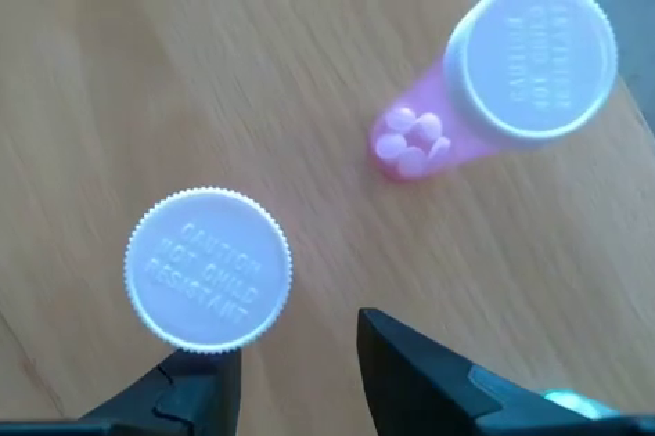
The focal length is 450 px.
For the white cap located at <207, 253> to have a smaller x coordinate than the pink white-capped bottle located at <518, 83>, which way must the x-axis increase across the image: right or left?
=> right
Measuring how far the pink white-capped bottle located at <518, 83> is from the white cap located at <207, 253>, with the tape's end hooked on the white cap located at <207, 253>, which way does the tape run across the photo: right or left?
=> right
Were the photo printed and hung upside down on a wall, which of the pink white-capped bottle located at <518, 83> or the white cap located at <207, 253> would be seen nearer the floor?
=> the pink white-capped bottle
